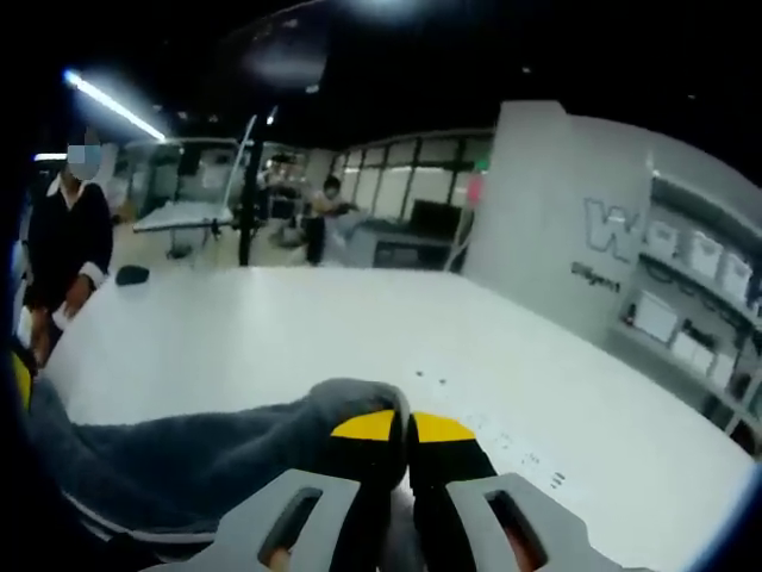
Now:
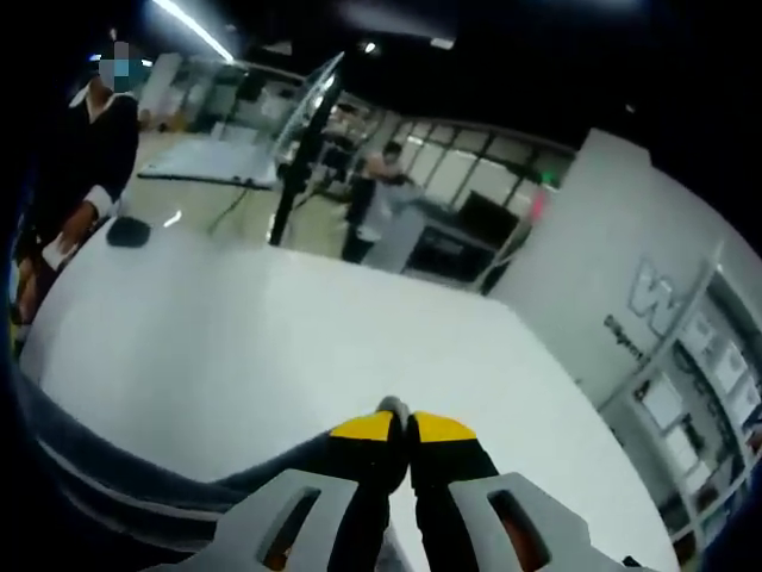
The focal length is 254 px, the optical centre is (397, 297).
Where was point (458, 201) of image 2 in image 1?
[406, 213]
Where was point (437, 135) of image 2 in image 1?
[370, 159]
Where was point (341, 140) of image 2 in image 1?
[284, 190]
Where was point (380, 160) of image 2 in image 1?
[322, 197]
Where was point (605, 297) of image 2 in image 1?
[563, 246]
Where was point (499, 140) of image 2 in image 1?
[426, 144]
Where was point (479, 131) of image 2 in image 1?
[406, 142]
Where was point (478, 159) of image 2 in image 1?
[413, 169]
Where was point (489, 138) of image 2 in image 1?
[418, 146]
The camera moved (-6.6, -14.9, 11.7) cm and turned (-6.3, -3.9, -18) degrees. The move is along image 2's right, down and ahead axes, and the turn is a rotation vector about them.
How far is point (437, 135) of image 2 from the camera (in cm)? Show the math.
Same point in image 1: (370, 159)
Lens distortion: too large to triangulate
Depth ≈ 440.0 cm
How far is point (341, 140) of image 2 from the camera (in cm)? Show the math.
Same point in image 1: (284, 190)
Lens distortion: too large to triangulate
Depth ≈ 392.5 cm
